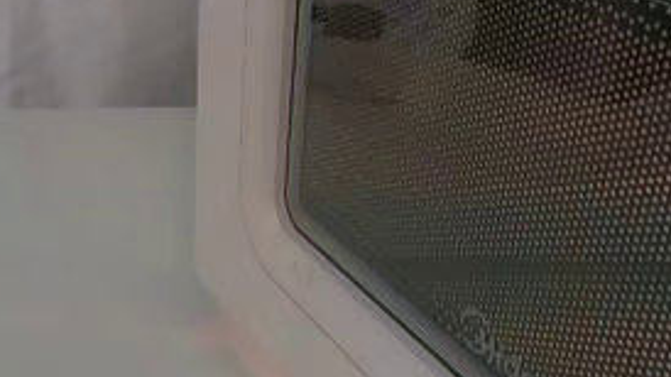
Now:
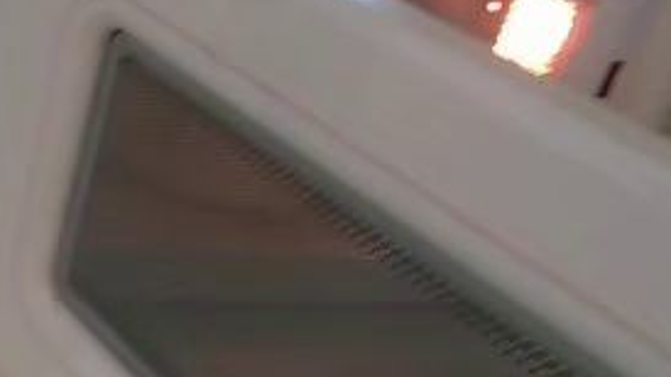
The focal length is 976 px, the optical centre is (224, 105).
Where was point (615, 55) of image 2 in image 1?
out of view
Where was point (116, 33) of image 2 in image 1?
out of view
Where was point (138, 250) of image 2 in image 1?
[366, 139]
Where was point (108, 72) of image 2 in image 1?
out of view
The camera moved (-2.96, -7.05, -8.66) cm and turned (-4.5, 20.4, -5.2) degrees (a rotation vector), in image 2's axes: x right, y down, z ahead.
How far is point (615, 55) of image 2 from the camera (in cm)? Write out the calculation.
Same point in image 1: out of view, so can't triangulate
Depth ≈ 53.7 cm
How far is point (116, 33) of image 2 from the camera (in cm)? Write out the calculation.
Same point in image 1: out of view, so can't triangulate
Depth ≈ 36.8 cm
